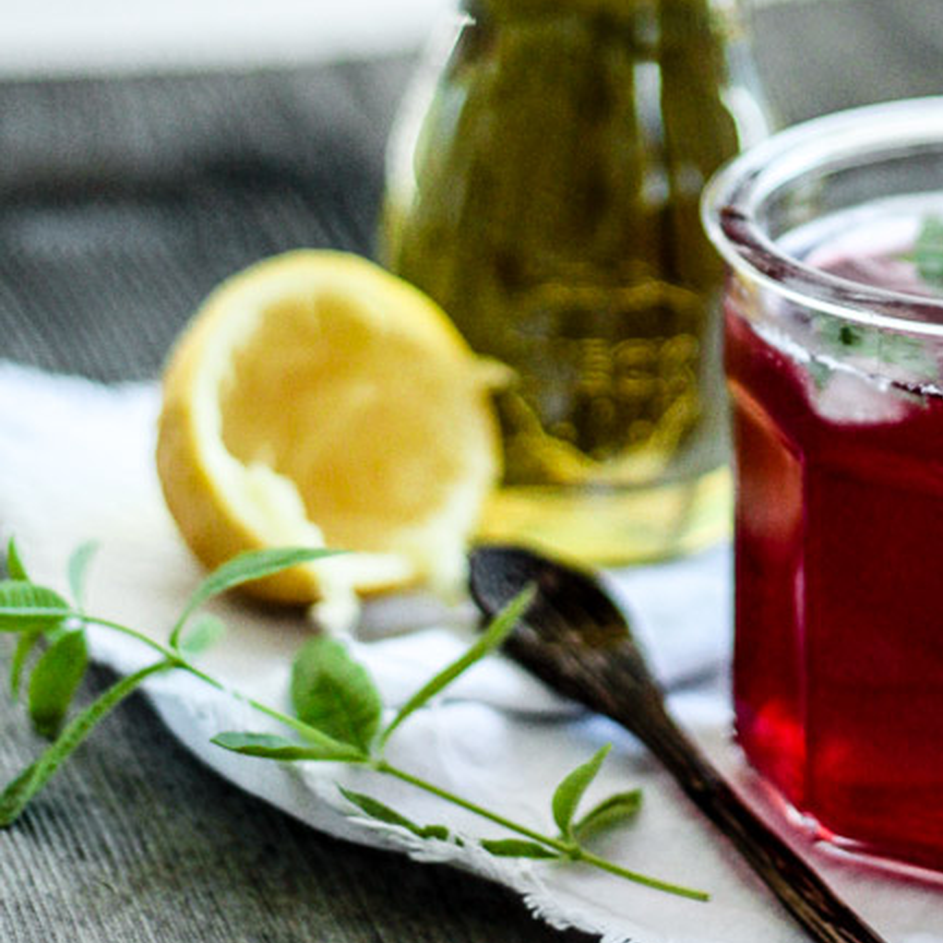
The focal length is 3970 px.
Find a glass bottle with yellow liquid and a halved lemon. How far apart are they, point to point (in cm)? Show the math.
Glass bottle with yellow liquid: pixel (590, 60), depth ~ 62.2 cm
Halved lemon: pixel (328, 428), depth ~ 61.0 cm
Offset in the image plane ~ 6.9 cm
Depth offset = 62.2 - 61.0 = 1.2 cm
Total distance = sqrt(offset in the image plane**2 + depth offset**2) = sqrt(6.9**2 + 1.2**2) = 7.0 cm
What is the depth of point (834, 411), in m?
0.532
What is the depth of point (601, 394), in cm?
62.0
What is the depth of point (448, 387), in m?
0.606
